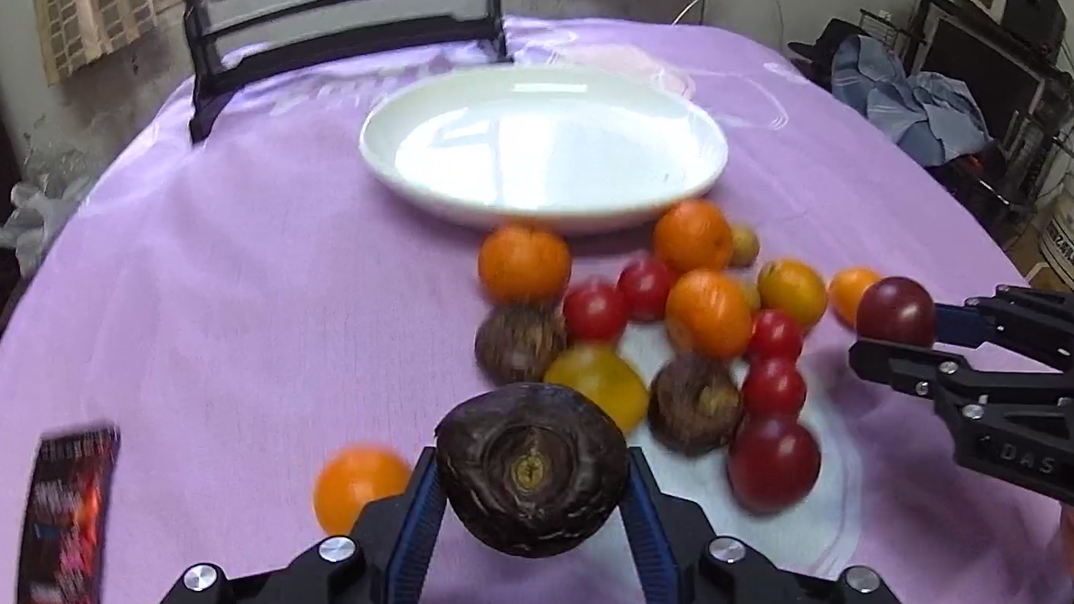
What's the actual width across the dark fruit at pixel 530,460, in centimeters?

Approximately 4.4 centimeters.

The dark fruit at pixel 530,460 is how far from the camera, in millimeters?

Approximately 105 millimeters.

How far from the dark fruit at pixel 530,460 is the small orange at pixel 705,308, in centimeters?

Approximately 12.0 centimeters.

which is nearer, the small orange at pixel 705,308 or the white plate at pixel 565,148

The small orange.

